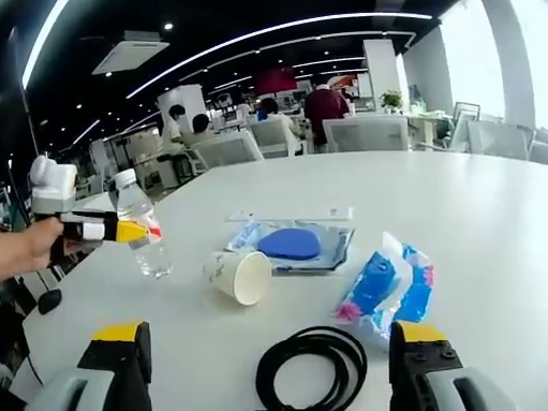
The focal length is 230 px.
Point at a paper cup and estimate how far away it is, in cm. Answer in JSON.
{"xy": [239, 274], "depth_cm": 28.4}
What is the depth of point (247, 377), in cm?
21.1
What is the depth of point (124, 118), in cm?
479.6
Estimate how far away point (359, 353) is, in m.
0.205
